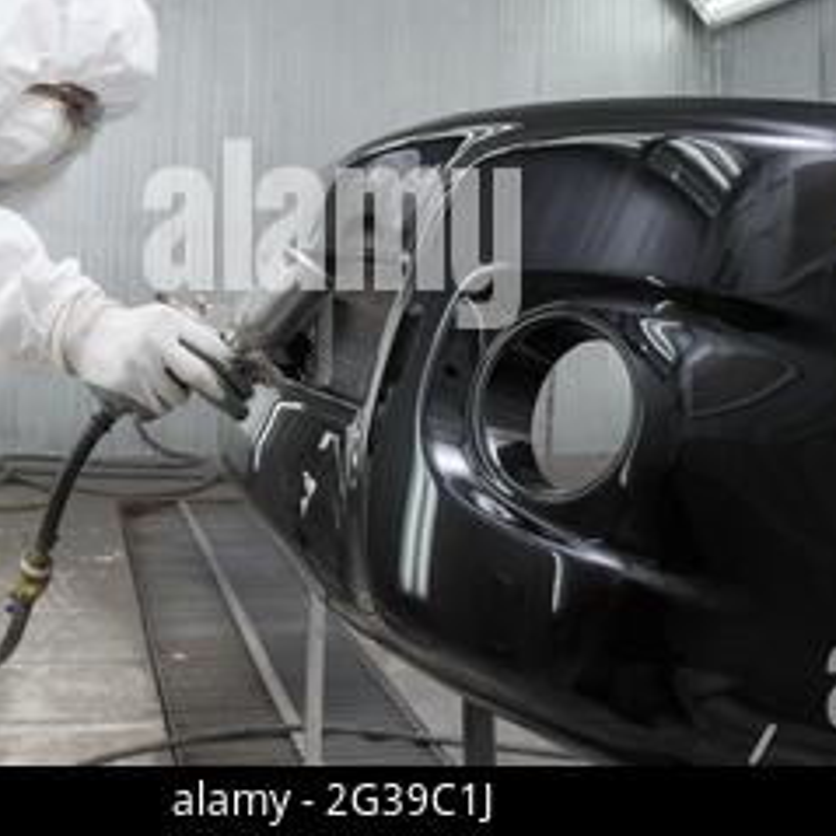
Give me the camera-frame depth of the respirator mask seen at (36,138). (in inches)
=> Around 75.4 inches.
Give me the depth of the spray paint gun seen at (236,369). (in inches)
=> Around 60.9 inches.
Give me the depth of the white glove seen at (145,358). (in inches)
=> Around 59.5 inches.
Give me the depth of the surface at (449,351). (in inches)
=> Around 52.4 inches.
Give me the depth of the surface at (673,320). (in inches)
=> Around 48.6 inches.
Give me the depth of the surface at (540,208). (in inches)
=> Around 51.7 inches.
